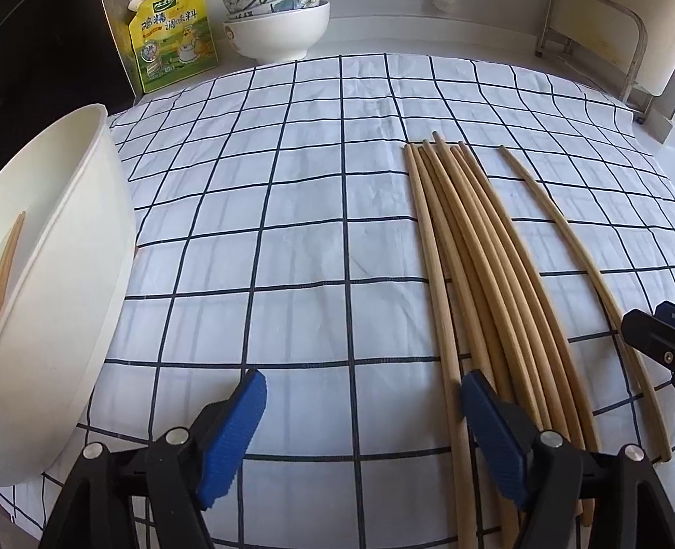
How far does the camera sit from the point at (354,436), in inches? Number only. 4.4
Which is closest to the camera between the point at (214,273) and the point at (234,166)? point at (214,273)
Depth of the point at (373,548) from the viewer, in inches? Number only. 3.3
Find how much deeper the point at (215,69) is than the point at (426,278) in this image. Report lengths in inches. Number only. 8.8
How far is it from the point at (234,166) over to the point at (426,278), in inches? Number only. 6.1
